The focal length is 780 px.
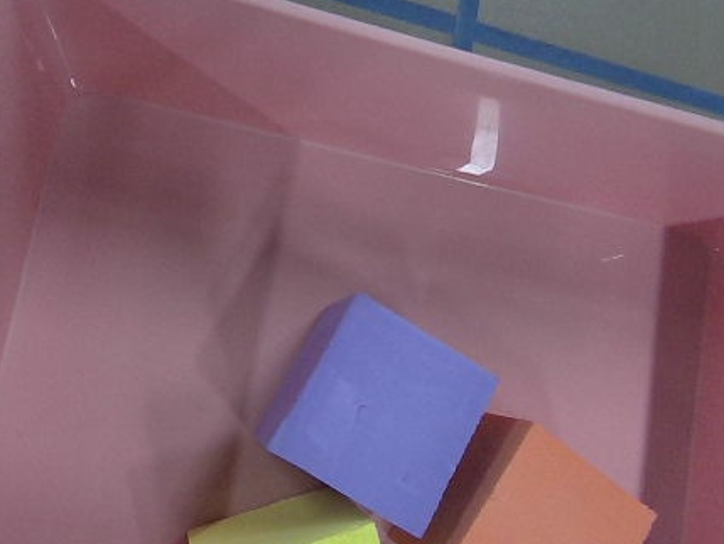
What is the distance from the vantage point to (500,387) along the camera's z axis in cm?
34.5

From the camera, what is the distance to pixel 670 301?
37.0 cm

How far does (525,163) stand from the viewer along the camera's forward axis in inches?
12.65

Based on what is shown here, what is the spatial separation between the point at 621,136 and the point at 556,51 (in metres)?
0.11

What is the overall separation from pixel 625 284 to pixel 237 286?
0.587ft

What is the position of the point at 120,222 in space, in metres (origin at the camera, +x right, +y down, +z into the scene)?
(-0.096, -0.020, 0.311)

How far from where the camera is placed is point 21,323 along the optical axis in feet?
0.98

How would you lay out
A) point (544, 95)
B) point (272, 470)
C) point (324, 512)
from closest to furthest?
1. point (544, 95)
2. point (324, 512)
3. point (272, 470)

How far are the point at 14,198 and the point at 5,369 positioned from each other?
6.9 centimetres

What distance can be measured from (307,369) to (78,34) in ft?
0.46

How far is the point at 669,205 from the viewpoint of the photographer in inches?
13.59

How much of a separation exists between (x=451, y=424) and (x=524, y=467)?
0.03 metres

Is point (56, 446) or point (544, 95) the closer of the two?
point (544, 95)

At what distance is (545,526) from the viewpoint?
0.922 ft

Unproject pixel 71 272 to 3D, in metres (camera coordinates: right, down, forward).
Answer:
(-0.113, 0.000, 0.305)

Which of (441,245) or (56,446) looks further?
(441,245)

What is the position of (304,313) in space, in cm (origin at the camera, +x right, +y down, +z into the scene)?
(-2.4, 1.7, 32.7)

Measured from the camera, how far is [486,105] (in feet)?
0.90

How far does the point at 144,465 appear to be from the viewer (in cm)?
30.5

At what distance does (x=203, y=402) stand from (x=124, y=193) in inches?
3.52

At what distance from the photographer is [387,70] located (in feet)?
0.85

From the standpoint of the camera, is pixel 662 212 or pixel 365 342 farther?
pixel 662 212

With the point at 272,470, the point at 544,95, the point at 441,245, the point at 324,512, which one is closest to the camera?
the point at 544,95
